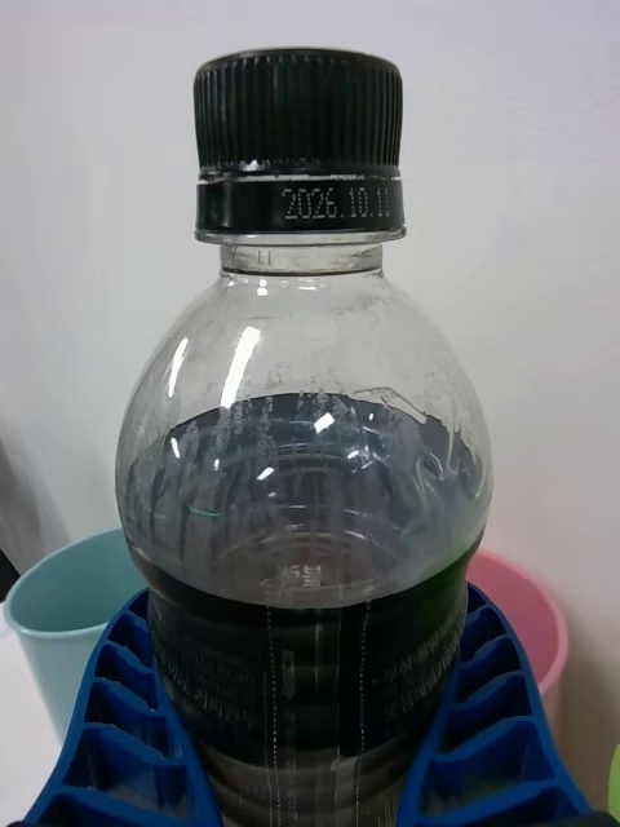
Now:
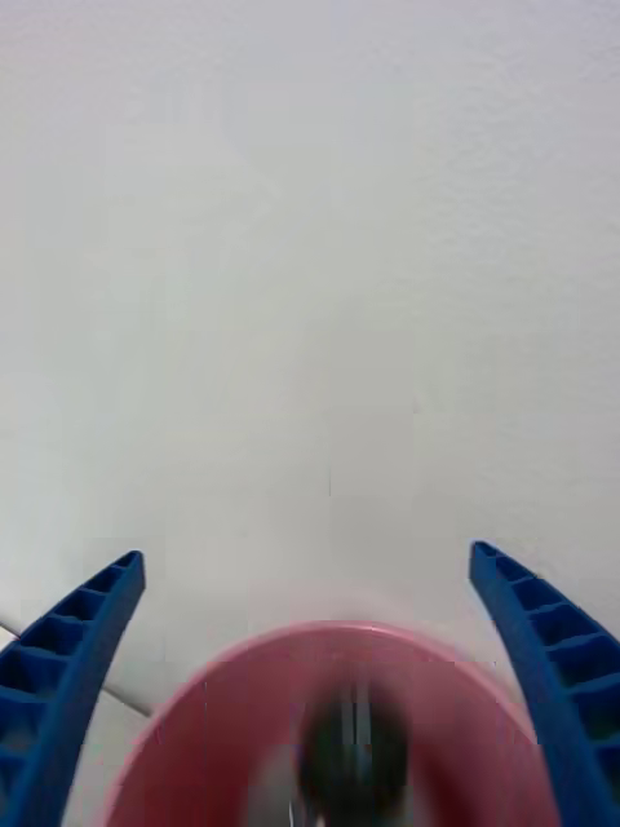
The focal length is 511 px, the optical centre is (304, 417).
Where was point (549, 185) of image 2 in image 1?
[543, 267]
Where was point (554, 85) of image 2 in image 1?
[540, 221]
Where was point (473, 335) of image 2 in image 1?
[511, 348]
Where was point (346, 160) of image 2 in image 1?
[441, 257]
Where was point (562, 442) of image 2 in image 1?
[566, 410]
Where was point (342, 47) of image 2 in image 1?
[438, 204]
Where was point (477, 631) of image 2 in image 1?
[529, 549]
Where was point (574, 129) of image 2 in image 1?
[552, 241]
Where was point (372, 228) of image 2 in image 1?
[455, 291]
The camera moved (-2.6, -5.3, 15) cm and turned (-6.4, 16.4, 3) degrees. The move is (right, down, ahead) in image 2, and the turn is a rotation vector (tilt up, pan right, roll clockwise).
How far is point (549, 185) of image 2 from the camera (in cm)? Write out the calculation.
Match in image 1: (543, 267)
Lens distortion: small
Without the rotation = (543, 267) rotated by (6.4, -16.4, -3) degrees = (379, 210)
Parallax in x = 379 - 549 = -170 px
Pixels from centre = 379 - 304 = 75 px
Depth = (focal length * move right - pixels from centre * move ahead) / parallax = (511 * (-2.6) - 75 * 15) / (-170) = (-1328.6 - 1125) / (-170) = -2453.6 / (-170) = 14.4 cm
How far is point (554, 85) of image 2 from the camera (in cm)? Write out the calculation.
Match in image 1: (540, 221)
Lens distortion: small
Without the rotation = (540, 221) rotated by (6.4, -16.4, -3) degrees = (375, 164)
Parallax in x = 375 - 554 = -179 px
Pixels from centre = 375 - 304 = 71 px
Depth = (focal length * move right - pixels from centre * move ahead) / parallax = (511 * (-2.6) - 71 * 15) / (-179) = (-1328.6 - 1065) / (-179) = -2393.6 / (-179) = 13.4 cm
